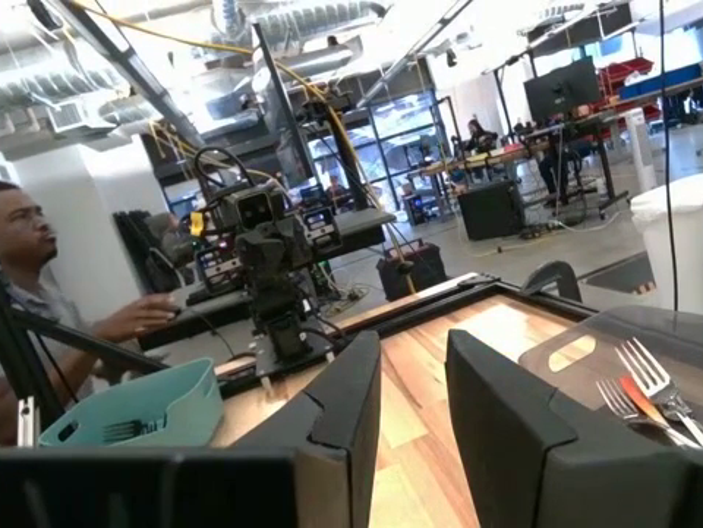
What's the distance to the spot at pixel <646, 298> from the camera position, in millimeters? About 2402 millimeters from the camera.
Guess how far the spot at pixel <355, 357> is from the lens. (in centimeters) Somewhere near 8.9 centimeters.
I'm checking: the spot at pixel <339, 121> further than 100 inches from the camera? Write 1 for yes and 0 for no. 0
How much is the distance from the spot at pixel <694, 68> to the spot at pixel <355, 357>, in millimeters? I get 6061 millimeters.
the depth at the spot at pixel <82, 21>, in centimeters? It's 320.0 centimeters away.
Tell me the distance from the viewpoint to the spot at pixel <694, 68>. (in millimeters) That's 4627 millimeters.
